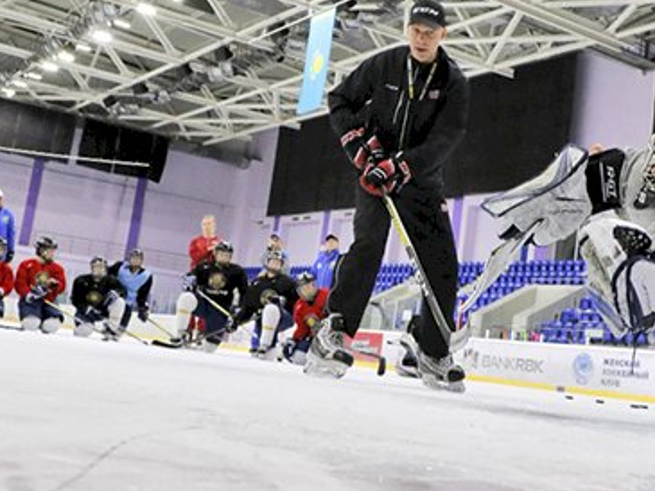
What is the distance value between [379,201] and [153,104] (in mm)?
20402

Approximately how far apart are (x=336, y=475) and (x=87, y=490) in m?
0.26

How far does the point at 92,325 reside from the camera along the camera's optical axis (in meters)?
10.6

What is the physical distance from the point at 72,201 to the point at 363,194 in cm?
2399

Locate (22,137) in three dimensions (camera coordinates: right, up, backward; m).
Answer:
(-7.54, 2.76, -24.96)

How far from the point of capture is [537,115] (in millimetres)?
17310

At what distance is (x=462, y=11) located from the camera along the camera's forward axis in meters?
16.0

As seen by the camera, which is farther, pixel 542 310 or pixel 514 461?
pixel 542 310

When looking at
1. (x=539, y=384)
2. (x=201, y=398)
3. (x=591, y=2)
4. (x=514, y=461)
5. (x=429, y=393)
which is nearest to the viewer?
(x=514, y=461)

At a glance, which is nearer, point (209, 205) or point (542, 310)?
point (542, 310)

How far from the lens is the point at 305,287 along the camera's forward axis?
9.31 m

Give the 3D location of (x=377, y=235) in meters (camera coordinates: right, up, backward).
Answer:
(0.19, 0.04, -3.61)

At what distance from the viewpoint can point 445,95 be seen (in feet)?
12.0

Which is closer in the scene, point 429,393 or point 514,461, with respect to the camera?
point 514,461

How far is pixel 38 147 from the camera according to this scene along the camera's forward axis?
25184 mm

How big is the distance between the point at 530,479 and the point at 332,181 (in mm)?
22638

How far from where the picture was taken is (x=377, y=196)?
3.57 meters

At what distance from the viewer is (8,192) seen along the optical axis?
1019 inches

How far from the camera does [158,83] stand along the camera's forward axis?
2156 centimetres

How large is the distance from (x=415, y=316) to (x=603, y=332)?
850 cm

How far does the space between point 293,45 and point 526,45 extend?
4379mm

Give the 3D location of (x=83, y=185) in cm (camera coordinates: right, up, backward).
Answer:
(-648, 166, -2673)

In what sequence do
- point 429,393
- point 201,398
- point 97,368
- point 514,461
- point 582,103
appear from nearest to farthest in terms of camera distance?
point 514,461 → point 201,398 → point 97,368 → point 429,393 → point 582,103
